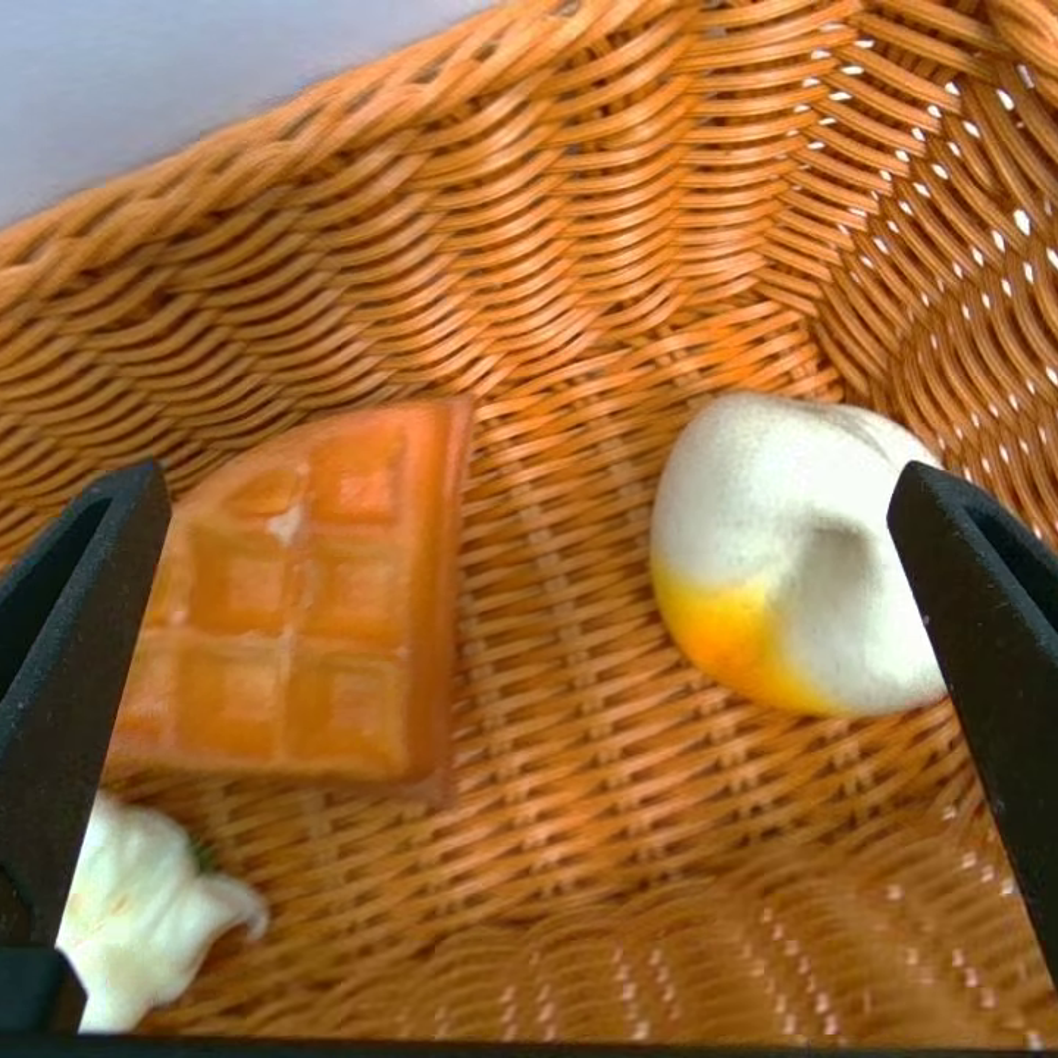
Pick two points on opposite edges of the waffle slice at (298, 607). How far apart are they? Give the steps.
Actual size ≈ 7.3 cm
Edges: (279, 777), (320, 421)
Size in pixels = √((320 − 279)² + (777 − 421)²) = 358 px
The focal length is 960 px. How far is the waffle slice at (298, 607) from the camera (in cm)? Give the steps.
Depth = focal length × actual size ÷ size in pixels = 960 × 7.3 ÷ 358 = 19.6 cm
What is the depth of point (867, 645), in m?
0.183
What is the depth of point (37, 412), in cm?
20.2
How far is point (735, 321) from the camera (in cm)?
22.7
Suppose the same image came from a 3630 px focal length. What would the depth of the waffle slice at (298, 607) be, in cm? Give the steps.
Depth = focal length × actual size ÷ size in pixels = 3630 × 7.3 ÷ 358 = 74.0 cm
